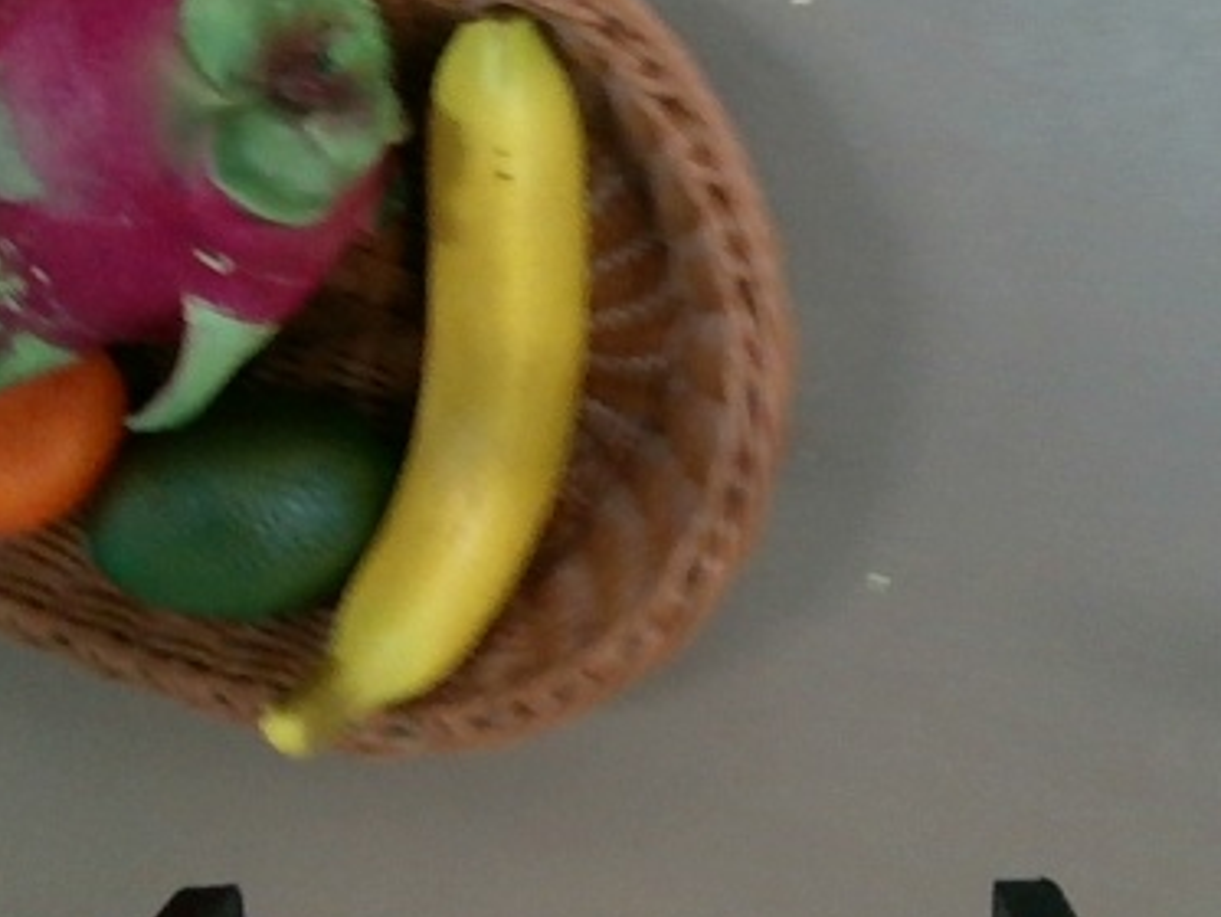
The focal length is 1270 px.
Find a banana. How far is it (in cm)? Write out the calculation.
Pixel: (505, 355)
Edges: (382, 708), (556, 56)
Span in pixels = sqrt((556 - 382)^2 + (708 - 56)^2) = 675 px
Physical span ≈ 17.8 cm
Depth = focal length * physical span / span in pixels = 1270 * 17.8 / 675 = 33.5 cm
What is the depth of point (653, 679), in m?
0.429
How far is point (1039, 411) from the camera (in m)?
0.386
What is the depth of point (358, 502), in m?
0.355
